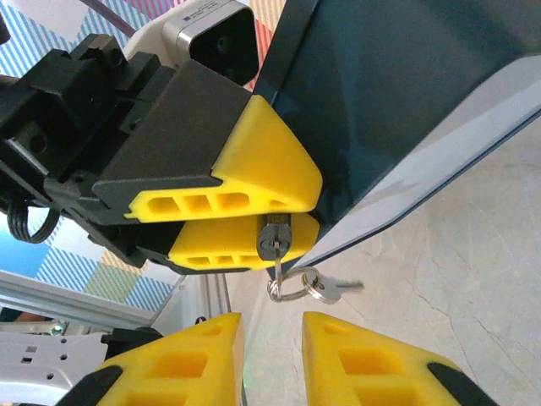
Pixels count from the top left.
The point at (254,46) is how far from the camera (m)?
about 0.182 metres

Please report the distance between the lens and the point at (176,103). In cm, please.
about 10.9 centimetres

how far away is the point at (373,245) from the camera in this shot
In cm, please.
about 31.1 centimetres

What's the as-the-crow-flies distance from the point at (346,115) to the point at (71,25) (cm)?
about 48.9 centimetres

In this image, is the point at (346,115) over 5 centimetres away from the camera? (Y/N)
Y

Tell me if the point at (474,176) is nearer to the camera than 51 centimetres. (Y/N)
Y

